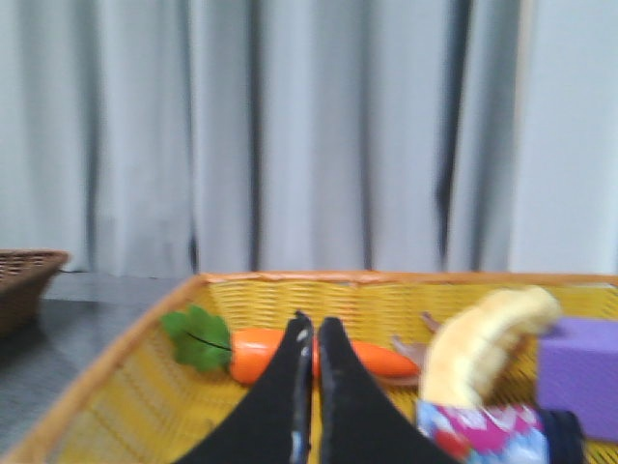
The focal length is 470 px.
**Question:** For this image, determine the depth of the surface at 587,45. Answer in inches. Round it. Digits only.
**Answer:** 22

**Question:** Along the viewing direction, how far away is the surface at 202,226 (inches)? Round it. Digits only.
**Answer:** 26

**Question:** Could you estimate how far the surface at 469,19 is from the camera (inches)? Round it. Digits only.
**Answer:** 23

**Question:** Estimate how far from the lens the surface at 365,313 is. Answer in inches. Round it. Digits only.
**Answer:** 17

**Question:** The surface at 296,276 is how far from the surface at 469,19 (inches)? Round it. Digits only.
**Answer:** 15

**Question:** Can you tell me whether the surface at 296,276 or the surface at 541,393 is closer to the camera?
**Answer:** surface at 541,393

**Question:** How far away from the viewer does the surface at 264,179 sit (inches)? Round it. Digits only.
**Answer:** 26

